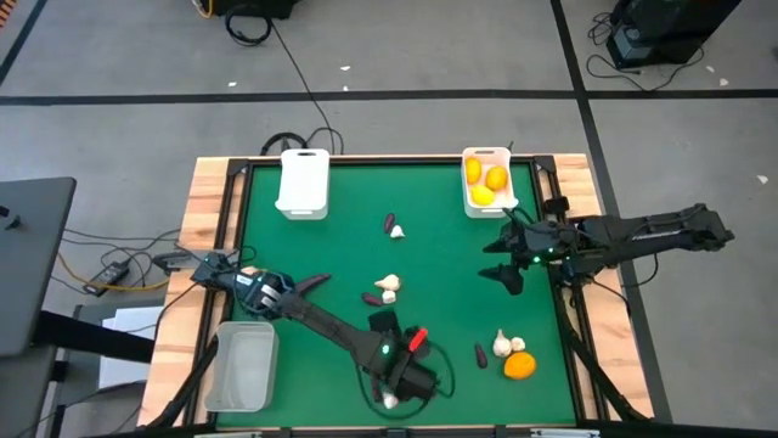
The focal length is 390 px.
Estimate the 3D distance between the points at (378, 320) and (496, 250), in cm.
32.7
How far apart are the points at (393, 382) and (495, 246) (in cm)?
40.8
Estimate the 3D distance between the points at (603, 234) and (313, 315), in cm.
56.4
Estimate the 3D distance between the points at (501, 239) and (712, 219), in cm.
42.0
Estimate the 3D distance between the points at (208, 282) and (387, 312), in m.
0.42
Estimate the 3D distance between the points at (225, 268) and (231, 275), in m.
0.05
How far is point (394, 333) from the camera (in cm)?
85.7
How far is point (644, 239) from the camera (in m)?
0.76
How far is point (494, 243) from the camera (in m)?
0.92
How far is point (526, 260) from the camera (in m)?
0.83
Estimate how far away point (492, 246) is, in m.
0.92
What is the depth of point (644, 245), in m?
0.84
